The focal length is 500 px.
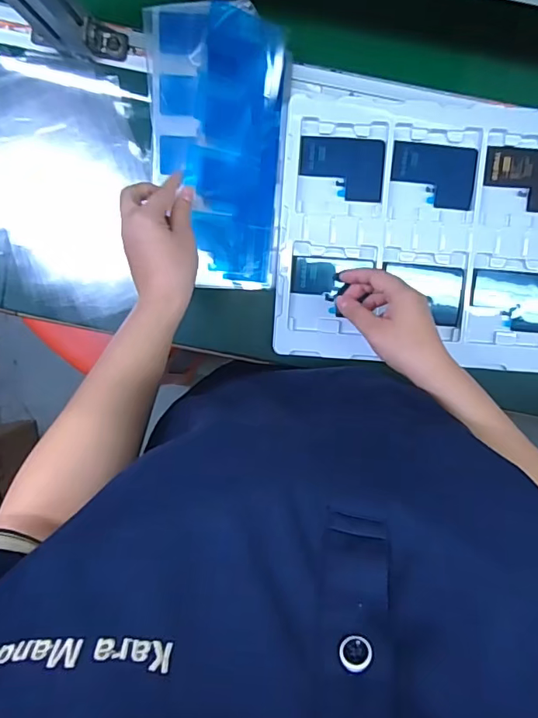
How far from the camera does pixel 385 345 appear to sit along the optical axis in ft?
1.467

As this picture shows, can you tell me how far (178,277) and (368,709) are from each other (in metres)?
0.354

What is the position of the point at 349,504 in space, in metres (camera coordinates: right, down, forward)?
(0.038, 0.067, 0.229)

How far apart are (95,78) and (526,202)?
0.491 m

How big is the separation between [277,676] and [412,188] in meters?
0.487

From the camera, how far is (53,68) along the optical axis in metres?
0.546

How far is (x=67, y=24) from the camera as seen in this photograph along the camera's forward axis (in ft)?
1.620

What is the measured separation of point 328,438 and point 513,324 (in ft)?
1.218

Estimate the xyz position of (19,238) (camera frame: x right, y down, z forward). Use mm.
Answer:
(-307, -150, 624)

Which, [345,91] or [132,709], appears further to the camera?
[345,91]

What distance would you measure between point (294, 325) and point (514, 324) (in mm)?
247

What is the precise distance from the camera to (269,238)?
553 mm

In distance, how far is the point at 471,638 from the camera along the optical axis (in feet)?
0.624

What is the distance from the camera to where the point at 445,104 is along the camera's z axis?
50.8 centimetres

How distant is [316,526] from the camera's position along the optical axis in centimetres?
21.8

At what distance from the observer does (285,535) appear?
0.213 metres

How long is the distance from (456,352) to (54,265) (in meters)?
0.517

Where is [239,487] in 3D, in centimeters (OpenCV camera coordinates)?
(-1.3, 5.8, 22.9)

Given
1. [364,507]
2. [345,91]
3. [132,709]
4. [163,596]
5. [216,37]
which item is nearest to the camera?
[132,709]

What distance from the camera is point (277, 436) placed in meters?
0.270

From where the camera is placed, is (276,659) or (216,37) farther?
(216,37)

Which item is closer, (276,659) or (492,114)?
(276,659)

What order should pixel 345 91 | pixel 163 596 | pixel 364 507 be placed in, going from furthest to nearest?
pixel 345 91
pixel 364 507
pixel 163 596
